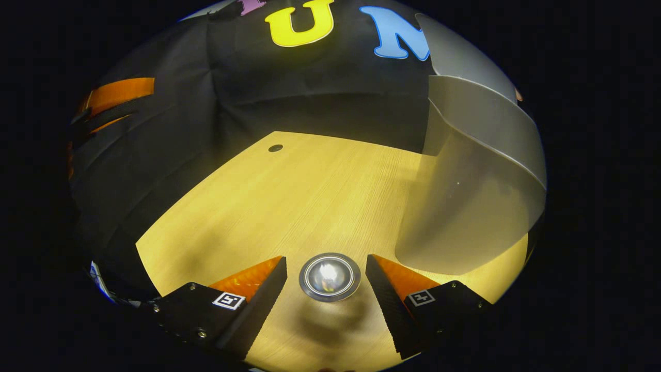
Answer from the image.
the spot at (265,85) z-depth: 51.4 centimetres
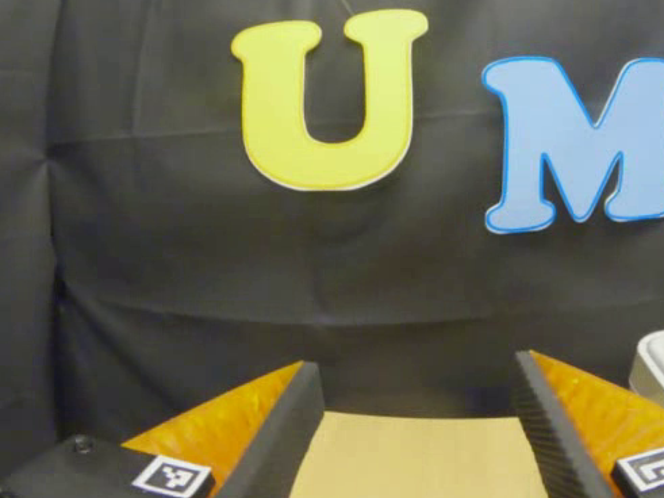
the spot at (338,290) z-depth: 75.2 centimetres
